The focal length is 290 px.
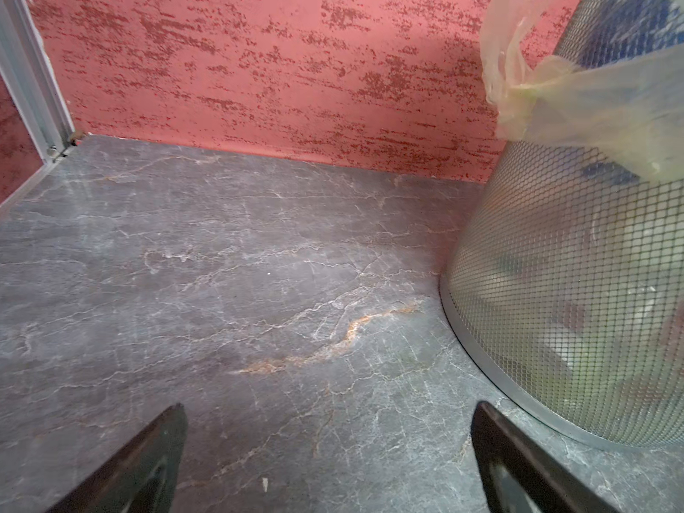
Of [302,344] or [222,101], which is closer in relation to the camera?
[302,344]

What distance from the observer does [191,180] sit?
33.7 cm

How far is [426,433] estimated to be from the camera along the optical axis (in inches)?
7.95

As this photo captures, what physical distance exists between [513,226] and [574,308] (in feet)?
0.21

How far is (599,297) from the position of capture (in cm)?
17.2

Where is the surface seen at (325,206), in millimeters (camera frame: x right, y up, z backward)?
(-22, 59, -361)

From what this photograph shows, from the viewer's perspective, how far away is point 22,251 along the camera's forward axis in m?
0.22

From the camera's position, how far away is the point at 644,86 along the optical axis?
0.429ft

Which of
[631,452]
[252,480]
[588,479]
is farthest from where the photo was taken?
[631,452]

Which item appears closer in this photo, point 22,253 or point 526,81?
point 526,81

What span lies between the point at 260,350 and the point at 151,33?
36.9 centimetres

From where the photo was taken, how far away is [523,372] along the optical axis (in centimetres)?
22.1

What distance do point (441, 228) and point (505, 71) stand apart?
0.689 ft

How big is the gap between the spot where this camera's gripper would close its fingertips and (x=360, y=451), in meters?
0.11

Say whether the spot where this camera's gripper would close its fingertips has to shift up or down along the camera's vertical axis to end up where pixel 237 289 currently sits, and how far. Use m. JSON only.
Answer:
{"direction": "up", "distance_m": 0.023}

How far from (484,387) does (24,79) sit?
56.4cm

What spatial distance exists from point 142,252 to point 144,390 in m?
0.12

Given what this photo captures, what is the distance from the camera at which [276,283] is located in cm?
26.1

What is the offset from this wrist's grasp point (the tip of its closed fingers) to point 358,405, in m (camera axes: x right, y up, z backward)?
(0.016, -0.048, -0.110)

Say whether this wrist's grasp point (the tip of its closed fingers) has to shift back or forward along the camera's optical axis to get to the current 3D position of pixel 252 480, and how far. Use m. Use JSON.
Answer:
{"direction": "forward", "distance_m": 0.067}

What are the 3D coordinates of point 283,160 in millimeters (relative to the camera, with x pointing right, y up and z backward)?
(-87, 132, -418)

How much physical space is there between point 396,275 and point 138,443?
0.841 feet

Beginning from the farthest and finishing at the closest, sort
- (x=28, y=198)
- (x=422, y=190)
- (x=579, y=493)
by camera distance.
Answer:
1. (x=422, y=190)
2. (x=28, y=198)
3. (x=579, y=493)

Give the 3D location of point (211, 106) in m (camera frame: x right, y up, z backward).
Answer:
(-0.181, 0.194, -0.388)

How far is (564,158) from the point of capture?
17.9 centimetres

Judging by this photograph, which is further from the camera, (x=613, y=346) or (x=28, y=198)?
(x=28, y=198)

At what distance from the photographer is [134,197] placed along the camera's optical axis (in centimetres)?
29.6
